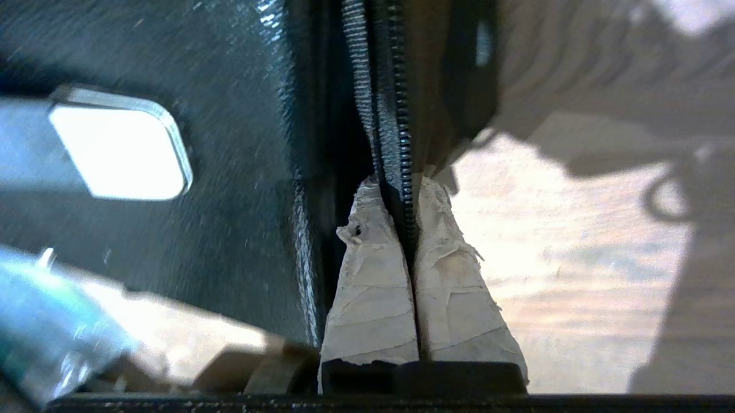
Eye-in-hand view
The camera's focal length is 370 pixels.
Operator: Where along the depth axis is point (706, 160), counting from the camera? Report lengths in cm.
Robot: 24.6cm or so.
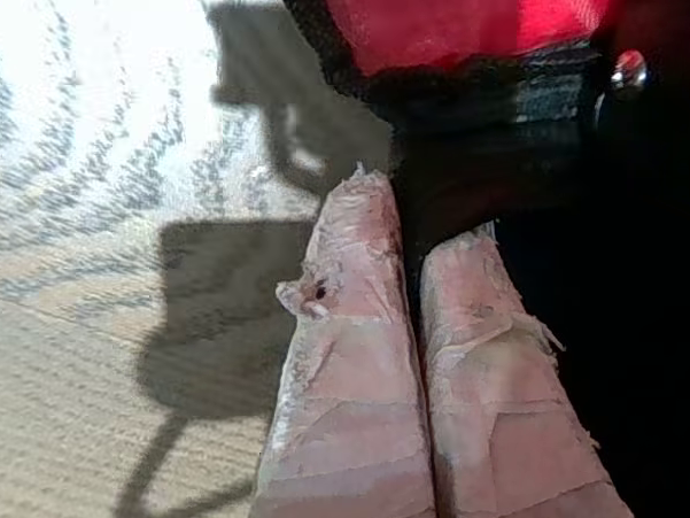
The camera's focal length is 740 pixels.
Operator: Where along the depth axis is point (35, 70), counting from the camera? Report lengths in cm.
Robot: 18.7cm or so.
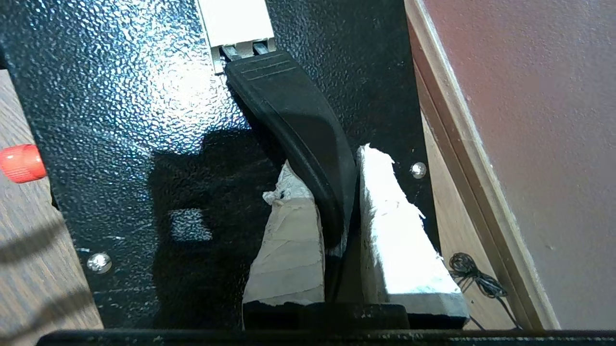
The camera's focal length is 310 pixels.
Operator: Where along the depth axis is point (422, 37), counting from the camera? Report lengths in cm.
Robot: 41.8cm or so.
